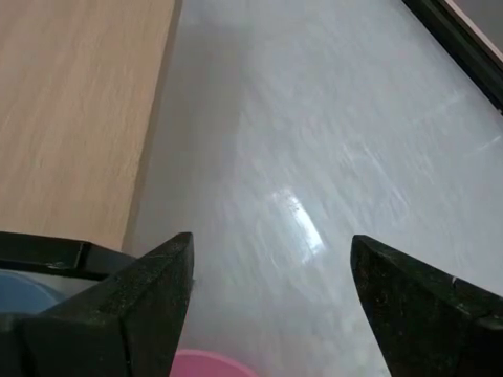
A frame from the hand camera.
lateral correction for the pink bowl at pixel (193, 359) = Left
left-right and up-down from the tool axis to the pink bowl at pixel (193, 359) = Left by 42 mm / down by 125 mm
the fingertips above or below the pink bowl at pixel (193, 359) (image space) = Above
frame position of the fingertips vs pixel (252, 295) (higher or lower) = Higher
